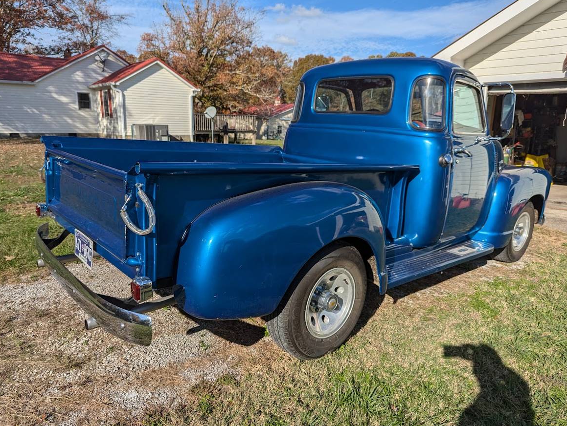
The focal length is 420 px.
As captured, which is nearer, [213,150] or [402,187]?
[402,187]

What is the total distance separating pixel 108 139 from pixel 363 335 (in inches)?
112

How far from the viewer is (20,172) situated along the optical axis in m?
10.2

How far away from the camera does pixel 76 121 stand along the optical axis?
21957 millimetres

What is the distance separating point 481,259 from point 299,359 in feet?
11.5

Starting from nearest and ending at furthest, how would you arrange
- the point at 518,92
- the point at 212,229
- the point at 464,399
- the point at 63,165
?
the point at 212,229 < the point at 464,399 < the point at 63,165 < the point at 518,92

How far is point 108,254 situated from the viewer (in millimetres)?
2579

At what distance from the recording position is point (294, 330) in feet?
8.77

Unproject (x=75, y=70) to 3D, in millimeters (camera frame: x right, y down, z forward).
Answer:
(-10838, -7413, 21517)

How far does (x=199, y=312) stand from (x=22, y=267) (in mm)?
3007

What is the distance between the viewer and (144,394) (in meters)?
2.53

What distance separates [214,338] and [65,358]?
40.7 inches

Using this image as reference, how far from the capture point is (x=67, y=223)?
10.3 ft

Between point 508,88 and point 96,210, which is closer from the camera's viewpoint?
point 96,210

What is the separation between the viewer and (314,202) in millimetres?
2567

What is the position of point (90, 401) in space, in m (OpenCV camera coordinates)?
(-1.14, 1.12, 2.44)

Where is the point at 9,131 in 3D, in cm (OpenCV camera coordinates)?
(-1342, -401, 2023)

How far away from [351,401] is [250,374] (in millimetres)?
675

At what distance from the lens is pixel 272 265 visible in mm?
2354

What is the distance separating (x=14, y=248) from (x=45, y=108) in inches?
762

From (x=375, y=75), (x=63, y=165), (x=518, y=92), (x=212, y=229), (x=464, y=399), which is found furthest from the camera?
(x=518, y=92)

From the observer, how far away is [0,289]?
12.4 feet

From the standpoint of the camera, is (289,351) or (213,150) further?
(213,150)
